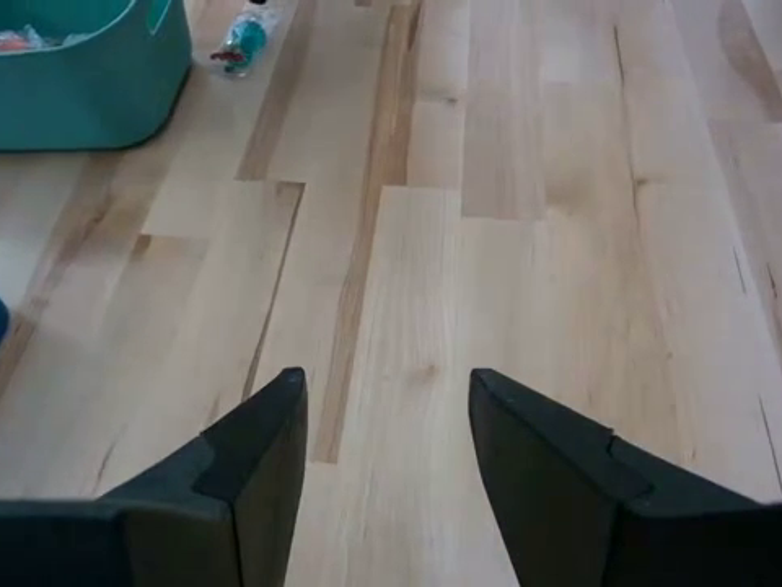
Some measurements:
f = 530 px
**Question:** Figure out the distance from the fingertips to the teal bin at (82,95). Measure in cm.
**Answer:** 26.9 cm

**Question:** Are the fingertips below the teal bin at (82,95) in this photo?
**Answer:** yes

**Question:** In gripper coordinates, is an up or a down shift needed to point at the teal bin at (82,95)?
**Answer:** up

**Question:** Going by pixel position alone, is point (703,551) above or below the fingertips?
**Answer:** below

